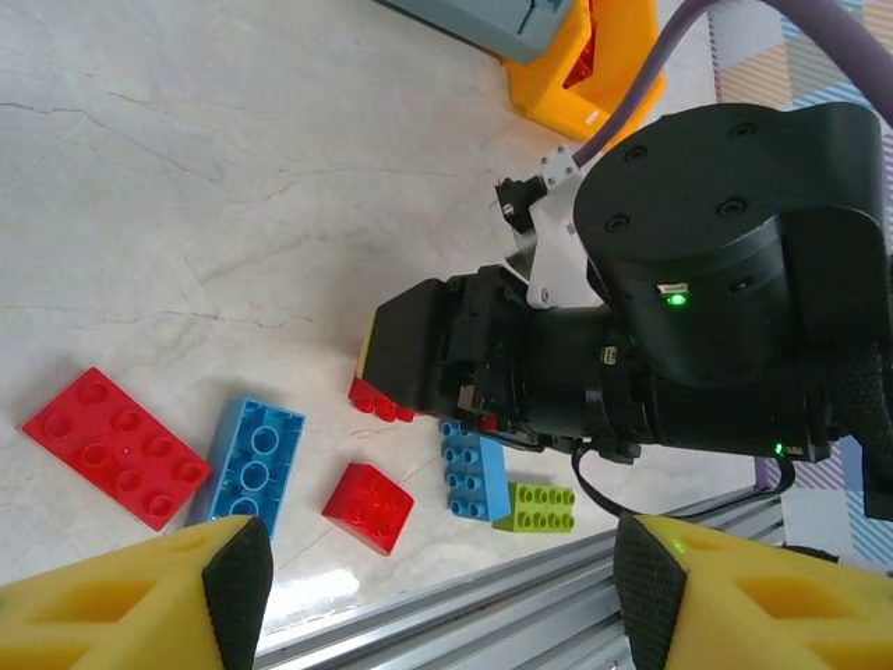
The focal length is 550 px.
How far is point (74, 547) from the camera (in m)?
0.212
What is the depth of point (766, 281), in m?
0.127
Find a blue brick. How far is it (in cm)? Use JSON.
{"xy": [258, 433], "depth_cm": 24.7}
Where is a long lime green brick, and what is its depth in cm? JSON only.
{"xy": [540, 508], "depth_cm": 37.1}
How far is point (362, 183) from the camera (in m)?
0.328
